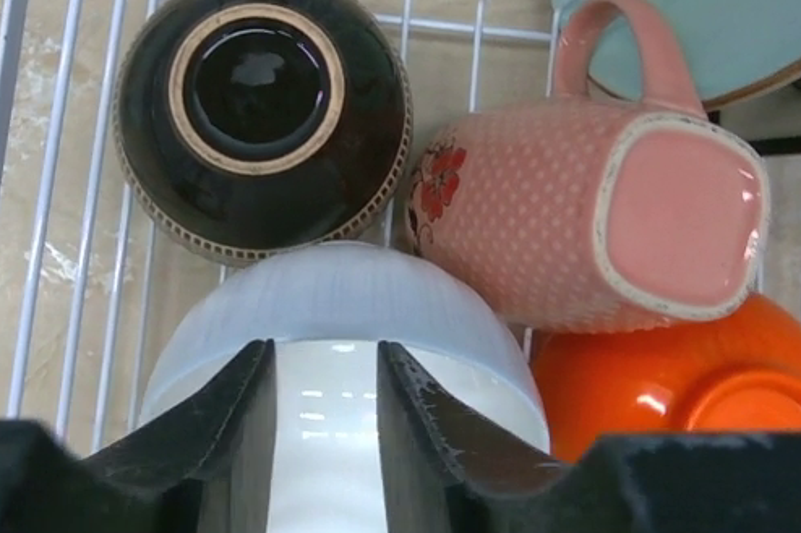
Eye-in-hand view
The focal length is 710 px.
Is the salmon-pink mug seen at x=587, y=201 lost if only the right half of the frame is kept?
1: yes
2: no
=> 2
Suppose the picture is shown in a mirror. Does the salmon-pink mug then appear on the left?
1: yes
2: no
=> 1
